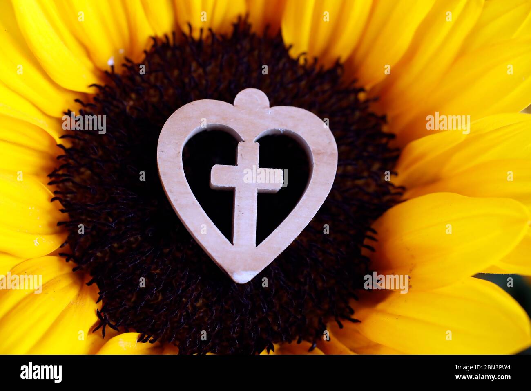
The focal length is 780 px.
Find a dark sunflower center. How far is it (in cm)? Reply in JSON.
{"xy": [159, 239], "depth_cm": 17.3}
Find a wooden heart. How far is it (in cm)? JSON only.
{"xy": [238, 178], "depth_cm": 16.5}
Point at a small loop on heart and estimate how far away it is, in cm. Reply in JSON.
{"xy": [251, 99], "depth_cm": 17.1}
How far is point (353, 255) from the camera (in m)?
0.18
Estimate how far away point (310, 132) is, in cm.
17.1
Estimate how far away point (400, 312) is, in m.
0.17
